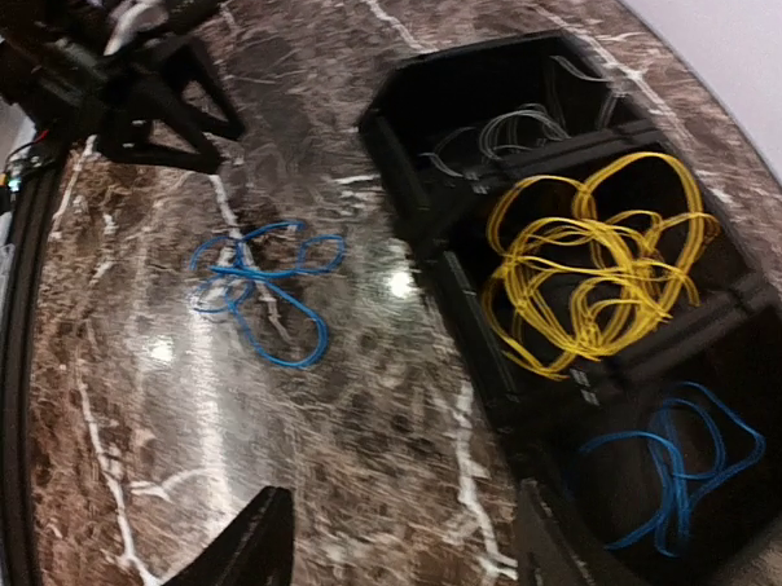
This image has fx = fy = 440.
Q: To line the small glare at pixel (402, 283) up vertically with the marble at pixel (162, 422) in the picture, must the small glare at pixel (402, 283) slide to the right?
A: No
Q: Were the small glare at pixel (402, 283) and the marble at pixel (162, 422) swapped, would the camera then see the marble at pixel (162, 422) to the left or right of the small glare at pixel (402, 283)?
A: Right
